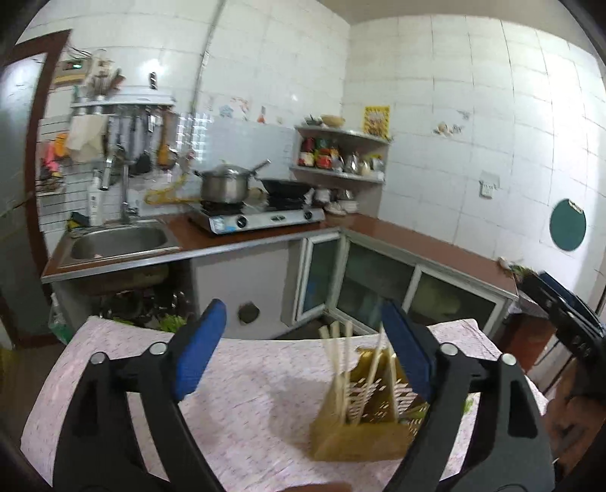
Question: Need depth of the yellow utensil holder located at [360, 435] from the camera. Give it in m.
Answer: It's roughly 0.178 m from the lens.

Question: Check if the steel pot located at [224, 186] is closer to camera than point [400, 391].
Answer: No

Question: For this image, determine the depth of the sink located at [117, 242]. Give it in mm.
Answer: The camera is 806 mm from the sink located at [117, 242].

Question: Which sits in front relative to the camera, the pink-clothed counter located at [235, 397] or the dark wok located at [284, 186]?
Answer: The pink-clothed counter, it seems.

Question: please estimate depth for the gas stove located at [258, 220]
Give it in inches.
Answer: Approximately 41.9 in.

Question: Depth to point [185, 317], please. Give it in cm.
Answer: Estimated at 102.0 cm.

